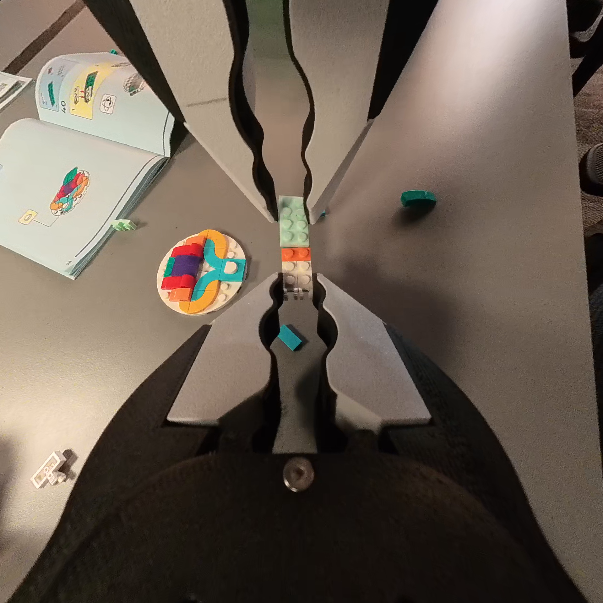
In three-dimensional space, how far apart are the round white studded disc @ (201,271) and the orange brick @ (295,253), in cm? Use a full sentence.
Measured point to point, the round white studded disc @ (201,271) and the orange brick @ (295,253) are 7 cm apart.
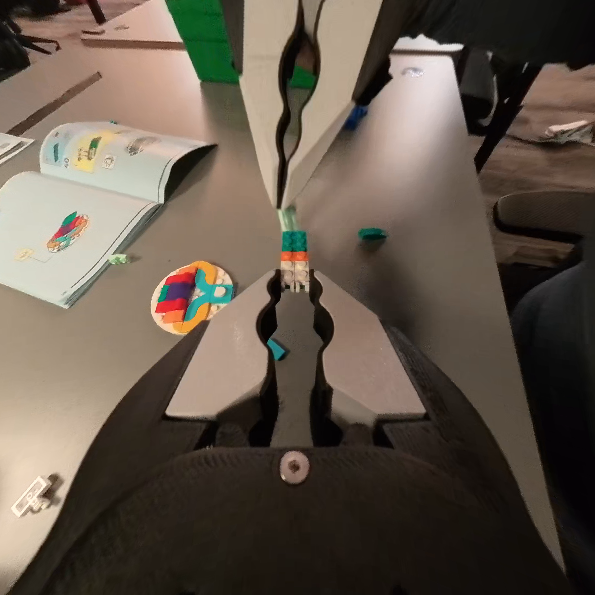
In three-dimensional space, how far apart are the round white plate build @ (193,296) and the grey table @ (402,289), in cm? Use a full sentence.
Measured point to point, the round white plate build @ (193,296) and the grey table @ (402,289) are 16 cm apart.
